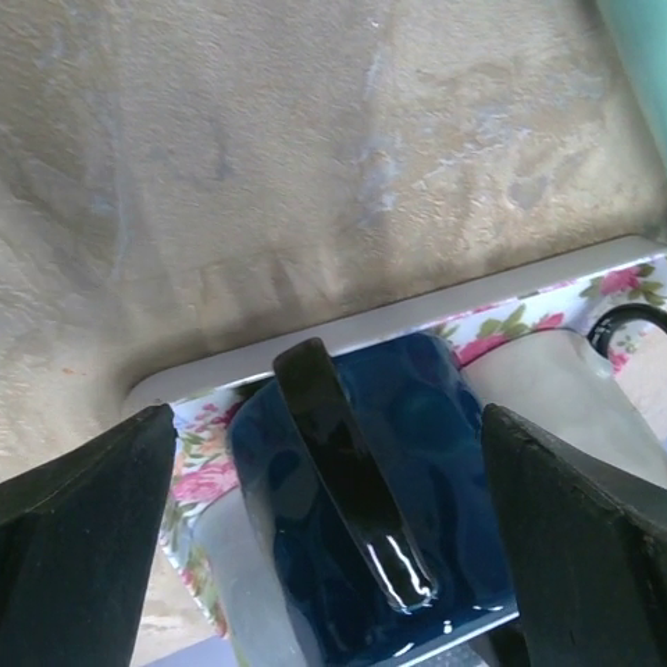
Question: Would a gripper entering from the right border of the photo reach the cream mug near <553, 403> sooner than one entering from the left border?
(a) no
(b) yes
Answer: b

Question: If depth is the z coordinate along the optical axis, pointing away from the lens, is the depth of the cream mug near <553, 403> lower than that of the glossy black handle near <350, 474>?
(a) no
(b) yes
Answer: a

Question: Pick the item nearer the photo's left edge: the cream mug near <553, 403> or the glossy black handle near <350, 474>?
(a) the cream mug
(b) the glossy black handle
Answer: b

